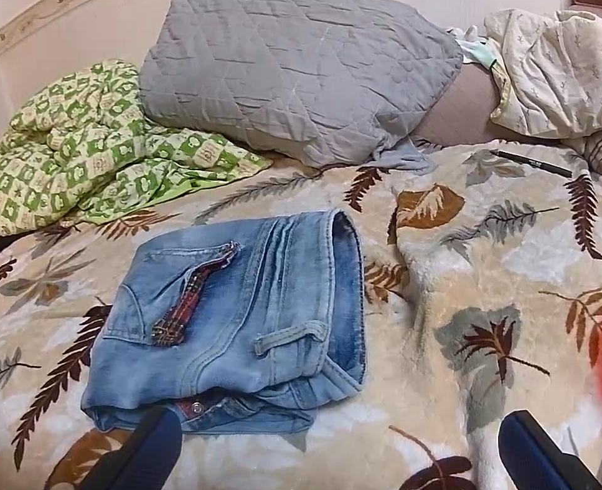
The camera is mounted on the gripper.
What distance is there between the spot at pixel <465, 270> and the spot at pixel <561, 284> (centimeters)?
14 centimeters.

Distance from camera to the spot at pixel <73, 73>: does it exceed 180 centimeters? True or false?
False.

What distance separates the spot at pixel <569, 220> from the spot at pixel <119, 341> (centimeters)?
55 centimeters.

